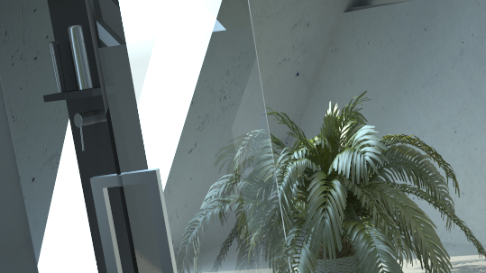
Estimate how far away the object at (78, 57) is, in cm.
217.7
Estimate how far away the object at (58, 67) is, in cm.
226.3
